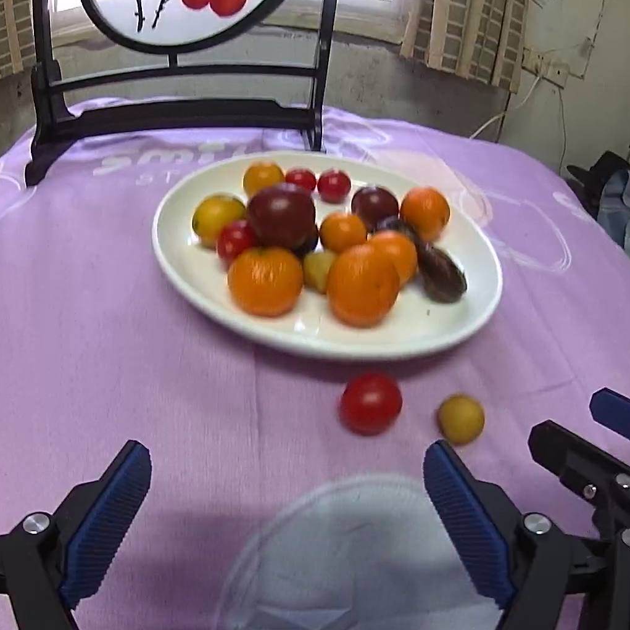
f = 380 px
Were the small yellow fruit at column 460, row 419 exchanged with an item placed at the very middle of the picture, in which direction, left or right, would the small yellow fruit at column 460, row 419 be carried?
left
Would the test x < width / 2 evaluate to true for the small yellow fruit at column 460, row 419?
no
